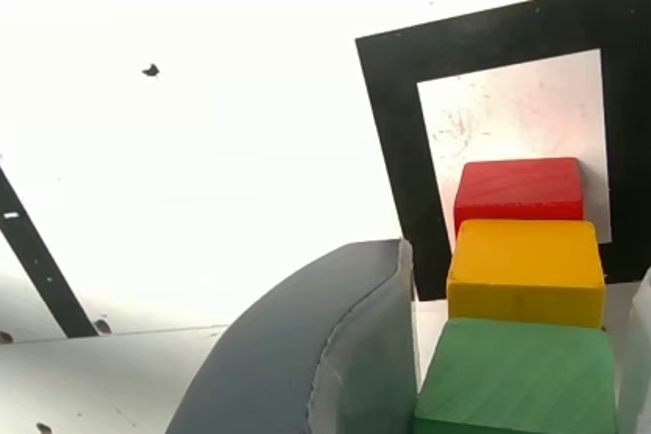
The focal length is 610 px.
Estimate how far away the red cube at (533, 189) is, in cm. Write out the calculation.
Physical size ≈ 4.1 cm
Edges: (455, 198), (583, 184)
Size in pixels = √((583 − 455)² + (198 − 184)²) = 129 px
Distance = focal length × physical size / size in pixels = 610 × 4.1 / 129 = 19.4 cm
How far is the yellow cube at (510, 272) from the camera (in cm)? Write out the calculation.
Physical size ≈ 3.9 cm
Edges: (450, 271), (602, 274)
Size in pixels = √((602 − 450)² + (274 − 271)²) = 152 px
Distance = focal length × physical size / size in pixels = 610 × 3.9 / 152 = 15.7 cm
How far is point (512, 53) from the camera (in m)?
0.200
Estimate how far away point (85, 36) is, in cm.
22.5
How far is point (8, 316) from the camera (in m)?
0.312
